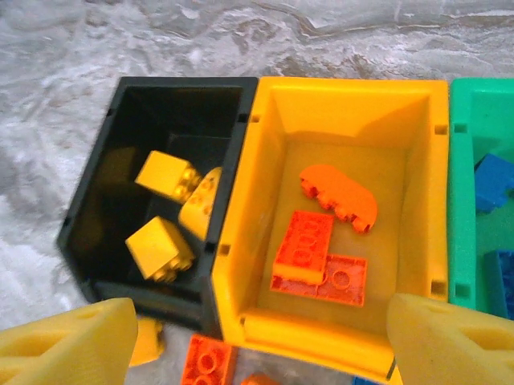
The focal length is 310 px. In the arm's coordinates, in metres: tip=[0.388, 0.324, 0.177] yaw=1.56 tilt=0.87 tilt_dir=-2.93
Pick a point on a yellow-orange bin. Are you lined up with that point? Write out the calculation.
Yellow-orange bin: at (345, 84)
Where the gripper would land if lowered vertically: (309, 317)
Offset right in the picture ≈ 0.039 m
Offset up in the picture ≈ 0.139 m
Picture right, in the arm's axes = (cos(yaw), sin(yaw)) = (cos(1.56), sin(1.56)) = (0.011, 1.000)
Picture up, in the arm's axes = (-sin(yaw), cos(yaw)) = (-1.000, 0.011)
Move = offset right × picture right + offset up × picture up = 0.039 × (0.011, 1.000) + 0.139 × (-1.000, 0.011) = (-0.139, 0.041) m
New position = tip + move = (0.388, 0.324) + (-0.139, 0.041) = (0.249, 0.365) m
Length of the move = √((-0.139)² + 0.041²) = 0.145 m
Lined up (within 0.02 m)? 0.145 ≥ 0.02, so no
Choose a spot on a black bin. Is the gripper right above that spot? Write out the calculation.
Black bin: at (92, 184)
Where the gripper would land if lowered vertically: (309, 317)
Offset right in the picture ≈ -0.148 m
Offset up in the picture ≈ 0.093 m
Picture right, in the arm's axes = (cos(yaw), sin(yaw)) = (cos(1.56), sin(1.56)) = (0.011, 1.000)
Picture up, in the arm's axes = (-sin(yaw), cos(yaw)) = (-1.000, 0.011)
Move = offset right × picture right + offset up × picture up = -0.148 × (0.011, 1.000) + 0.093 × (-1.000, 0.011) = (-0.095, -0.147) m
New position = tip + move = (0.388, 0.324) + (-0.095, -0.147) = (0.293, 0.177) m
Length of the move = √((-0.095)² + (-0.147)²) = 0.175 m
Lined up (within 0.02 m)? 0.175 ≥ 0.02, so no
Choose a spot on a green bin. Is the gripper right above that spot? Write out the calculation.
Green bin: at (459, 201)
Where the gripper would land if lowered vertically: (309, 317)
Offset right in the picture ≈ 0.086 m
Offset up in the picture ≈ 0.053 m
Picture right, in the arm's axes = (cos(yaw), sin(yaw)) = (cos(1.56), sin(1.56)) = (0.011, 1.000)
Picture up, in the arm's axes = (-sin(yaw), cos(yaw)) = (-1.000, 0.011)
Move = offset right × picture right + offset up × picture up = 0.086 × (0.011, 1.000) + 0.053 × (-1.000, 0.011) = (-0.052, 0.087) m
New position = tip + move = (0.388, 0.324) + (-0.052, 0.087) = (0.336, 0.411) m
Length of the move = √((-0.052)² + 0.087²) = 0.101 m
Lined up (within 0.02 m)? 0.101 ≥ 0.02, so no
